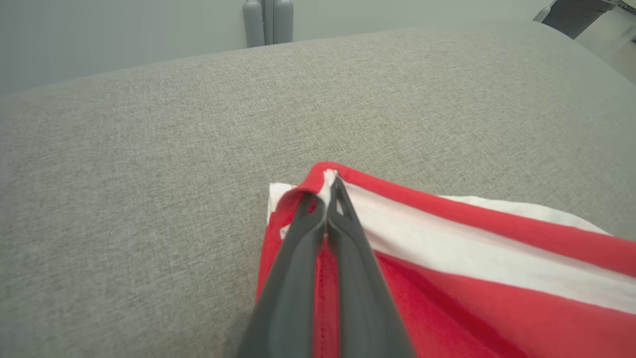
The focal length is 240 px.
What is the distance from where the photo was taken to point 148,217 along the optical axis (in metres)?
0.123

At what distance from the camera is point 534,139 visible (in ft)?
0.696

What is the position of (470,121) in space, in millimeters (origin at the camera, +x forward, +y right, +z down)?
(207, 133, -44)

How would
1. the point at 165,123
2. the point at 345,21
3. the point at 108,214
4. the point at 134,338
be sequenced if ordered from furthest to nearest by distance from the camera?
the point at 345,21 > the point at 165,123 > the point at 108,214 > the point at 134,338

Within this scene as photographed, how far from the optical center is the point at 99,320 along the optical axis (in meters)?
0.098

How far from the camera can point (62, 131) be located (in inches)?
5.63

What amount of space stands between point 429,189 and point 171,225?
6.09 inches

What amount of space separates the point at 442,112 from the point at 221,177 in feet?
0.607

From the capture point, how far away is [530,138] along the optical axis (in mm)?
211

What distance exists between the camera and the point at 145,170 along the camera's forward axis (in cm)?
13.7

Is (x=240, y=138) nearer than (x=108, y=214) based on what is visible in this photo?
No

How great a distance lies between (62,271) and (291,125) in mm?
143

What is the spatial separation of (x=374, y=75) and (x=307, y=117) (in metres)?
0.089

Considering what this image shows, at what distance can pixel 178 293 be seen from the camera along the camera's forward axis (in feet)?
0.355

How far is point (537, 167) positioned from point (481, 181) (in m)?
0.066

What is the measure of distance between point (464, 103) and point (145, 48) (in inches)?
22.16

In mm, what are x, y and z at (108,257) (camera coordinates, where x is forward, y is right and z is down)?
(110, -99, 41)

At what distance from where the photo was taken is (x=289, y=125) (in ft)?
0.563

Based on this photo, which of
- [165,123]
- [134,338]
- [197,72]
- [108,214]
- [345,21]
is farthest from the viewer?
[345,21]

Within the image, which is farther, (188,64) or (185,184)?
(188,64)

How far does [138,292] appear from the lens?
10.6 centimetres

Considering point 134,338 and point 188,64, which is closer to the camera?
point 134,338

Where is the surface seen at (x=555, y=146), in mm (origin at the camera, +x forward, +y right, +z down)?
(213, 217, -23)
